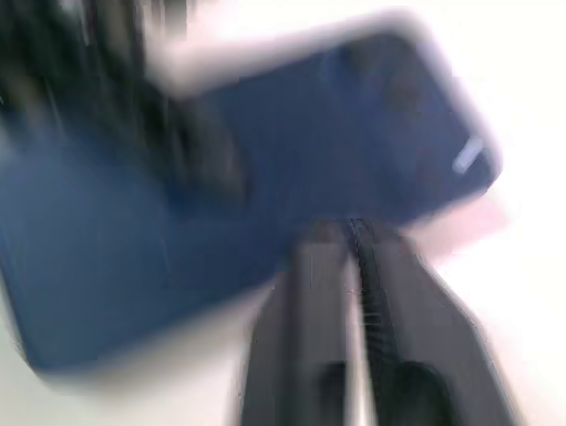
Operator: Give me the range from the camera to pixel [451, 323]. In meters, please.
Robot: ~0.064 m.
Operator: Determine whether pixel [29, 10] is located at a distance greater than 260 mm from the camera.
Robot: No.
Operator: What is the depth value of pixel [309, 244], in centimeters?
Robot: ~8.1 cm.
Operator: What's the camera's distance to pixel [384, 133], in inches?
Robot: ~6.0 in.
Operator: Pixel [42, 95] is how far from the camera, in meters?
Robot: ~0.130 m.
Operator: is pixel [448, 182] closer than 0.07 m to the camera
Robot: No.
